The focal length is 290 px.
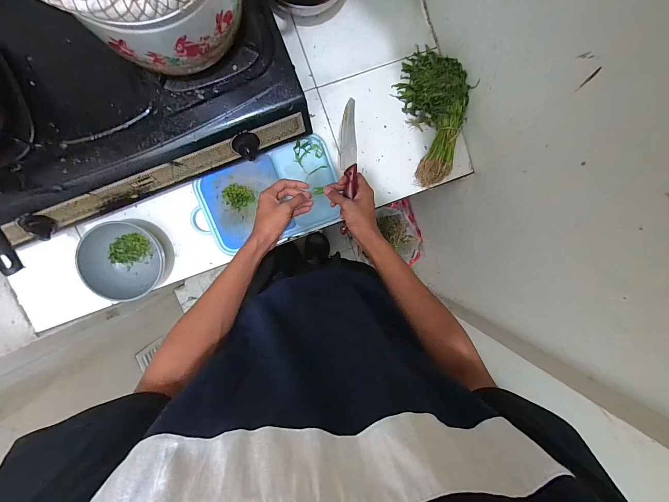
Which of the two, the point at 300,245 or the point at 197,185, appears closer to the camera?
the point at 197,185

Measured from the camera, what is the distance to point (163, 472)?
0.20 m

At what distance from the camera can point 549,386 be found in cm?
62.8

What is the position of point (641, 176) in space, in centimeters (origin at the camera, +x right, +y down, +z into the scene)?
(39.8, -9.7, 38.0)

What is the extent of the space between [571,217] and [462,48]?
0.40 meters

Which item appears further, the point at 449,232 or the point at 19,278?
the point at 449,232

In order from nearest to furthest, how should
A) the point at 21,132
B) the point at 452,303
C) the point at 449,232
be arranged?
the point at 21,132 → the point at 449,232 → the point at 452,303

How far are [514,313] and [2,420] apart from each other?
1151 millimetres

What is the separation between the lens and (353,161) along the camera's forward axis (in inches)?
21.65

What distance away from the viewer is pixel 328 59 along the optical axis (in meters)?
0.65

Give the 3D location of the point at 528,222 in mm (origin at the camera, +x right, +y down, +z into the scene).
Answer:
(391, -58, 591)

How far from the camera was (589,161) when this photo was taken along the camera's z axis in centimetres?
43.7

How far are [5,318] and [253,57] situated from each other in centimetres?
71.8

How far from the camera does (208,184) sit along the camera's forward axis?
0.63m

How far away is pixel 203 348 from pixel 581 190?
2.001ft

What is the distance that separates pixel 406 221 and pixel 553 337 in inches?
24.07

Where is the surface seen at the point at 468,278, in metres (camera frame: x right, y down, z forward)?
(0.410, 0.083, 0.894)

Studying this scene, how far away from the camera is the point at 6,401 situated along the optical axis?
2.017 feet

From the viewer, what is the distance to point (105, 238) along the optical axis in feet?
2.01

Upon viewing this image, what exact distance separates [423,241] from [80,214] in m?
1.05

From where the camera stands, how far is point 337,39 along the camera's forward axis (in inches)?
25.33

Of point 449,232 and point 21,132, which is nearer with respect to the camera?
point 21,132

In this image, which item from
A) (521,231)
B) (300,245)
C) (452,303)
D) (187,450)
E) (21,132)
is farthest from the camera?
(300,245)
